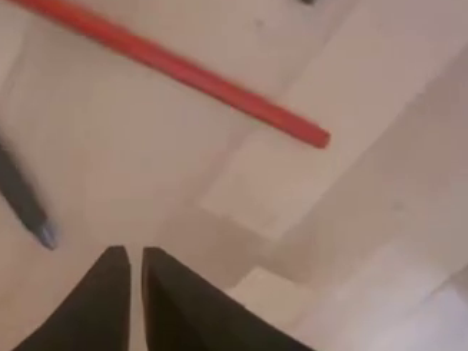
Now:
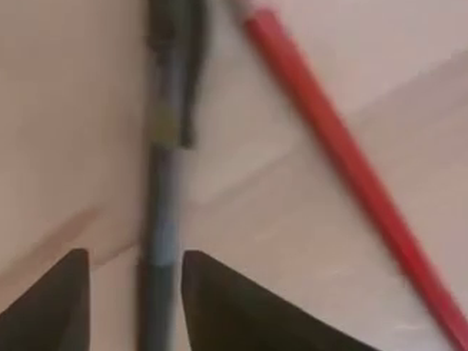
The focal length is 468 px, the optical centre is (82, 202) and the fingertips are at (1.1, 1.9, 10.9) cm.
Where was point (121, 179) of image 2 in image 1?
out of view
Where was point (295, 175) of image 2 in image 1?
[46, 44]
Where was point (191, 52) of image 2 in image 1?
out of view
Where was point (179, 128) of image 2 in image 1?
out of view
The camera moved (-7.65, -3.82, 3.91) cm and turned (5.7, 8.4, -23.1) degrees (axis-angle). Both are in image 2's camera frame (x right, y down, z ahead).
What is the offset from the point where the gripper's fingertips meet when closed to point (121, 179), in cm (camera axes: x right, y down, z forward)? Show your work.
Match in image 1: out of view, so can't triangulate
Depth by eye ≈ 13.0 cm
Right of the camera = (x - centre x) · depth / focal length = (121 - 82) · 13.0 / 468 = 1.1 cm
Down from the camera = (y - centre y) · depth / focal length = (179 - 202) · 13.0 / 468 = -0.6 cm
Offset = (right, down, depth) - fingertips = (1.1, -0.6, 13.0) - (1.1, 1.9, 10.9) = (0.0, -2.5, 2.1) cm
If I closed now, would that point be between the fingertips? no
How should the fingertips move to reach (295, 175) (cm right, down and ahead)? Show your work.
Match in image 1: (46, 44)
Lens distortion: small
Without the rotation = (46, 44) rotated by (-5.7, -8.4, 23.1) degrees = (35, 77)
Shift in x = 35 - 295 = -260 px
Pixels from centre = 35 - 82 = -47 px
Depth = (focal length · move right - pixels from centre · move ahead) / shift = (468 · (-7.65) - (-47) · 3.91) / (-260) = (-3580.2 - (-183.77)) / (-260) = -3396.43 / (-260) = 13.1 cm
Right of the camera = (x - centre x) · depth / focal length = (295 - 82) · 13.1 / 468 = 6.0 cm
Down from the camera = (y - centre y) · depth / focal length = (175 - 202) · 13.1 / 468 = -0.8 cm
Offset = (right, down, depth) - fingertips = (6.0, -0.8, 13.1) - (1.1, 1.9, 10.9) = (4.9, -2.7, 2.2) cm
If I closed now, would that point be between the fingertips? no
